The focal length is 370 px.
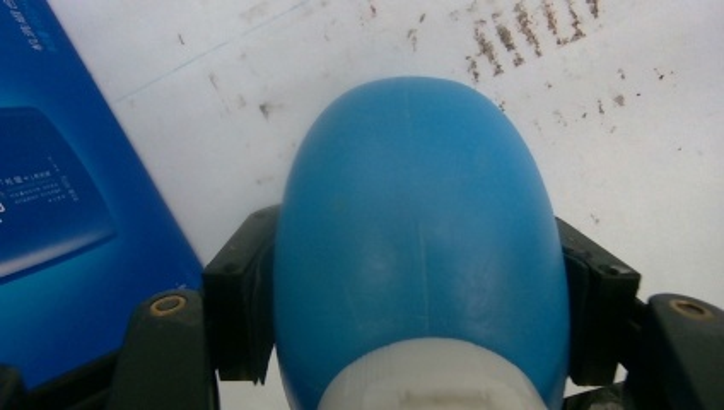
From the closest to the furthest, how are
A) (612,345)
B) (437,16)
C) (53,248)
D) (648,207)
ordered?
(612,345) < (53,248) < (437,16) < (648,207)

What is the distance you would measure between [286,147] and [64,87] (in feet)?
0.375

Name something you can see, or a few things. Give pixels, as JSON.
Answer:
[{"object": "blue bottle", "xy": [419, 248]}]

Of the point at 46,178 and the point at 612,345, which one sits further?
the point at 46,178

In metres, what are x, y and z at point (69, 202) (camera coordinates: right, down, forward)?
(-0.131, -0.001, 0.165)

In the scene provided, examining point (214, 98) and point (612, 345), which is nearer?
point (612, 345)

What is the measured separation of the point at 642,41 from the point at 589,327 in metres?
0.190

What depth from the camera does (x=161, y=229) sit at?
0.707ft

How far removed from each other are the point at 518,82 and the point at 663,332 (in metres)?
0.168

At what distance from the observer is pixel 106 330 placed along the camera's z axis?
0.530 feet

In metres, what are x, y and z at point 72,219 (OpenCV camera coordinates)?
(-0.129, 0.007, 0.164)

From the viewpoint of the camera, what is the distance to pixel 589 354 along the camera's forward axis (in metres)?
0.073

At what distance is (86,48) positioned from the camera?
205 millimetres

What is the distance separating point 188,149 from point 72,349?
117 millimetres

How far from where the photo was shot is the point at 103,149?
196 millimetres

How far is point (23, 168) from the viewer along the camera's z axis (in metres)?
0.151

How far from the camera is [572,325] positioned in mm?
75

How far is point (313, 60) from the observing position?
0.201 metres
